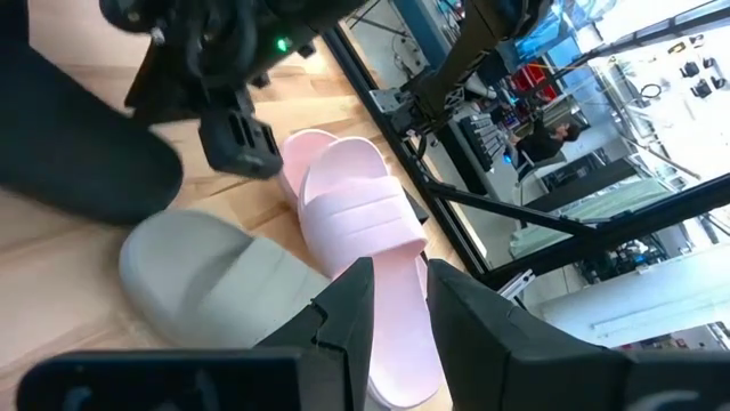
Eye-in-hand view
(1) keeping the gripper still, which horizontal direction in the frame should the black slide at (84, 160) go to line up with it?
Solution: right
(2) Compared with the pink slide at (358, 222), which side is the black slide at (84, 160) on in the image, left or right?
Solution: left
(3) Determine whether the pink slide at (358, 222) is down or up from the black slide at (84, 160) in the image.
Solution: down
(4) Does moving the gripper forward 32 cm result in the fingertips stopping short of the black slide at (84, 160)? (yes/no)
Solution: no
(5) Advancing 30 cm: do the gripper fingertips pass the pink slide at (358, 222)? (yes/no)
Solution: yes
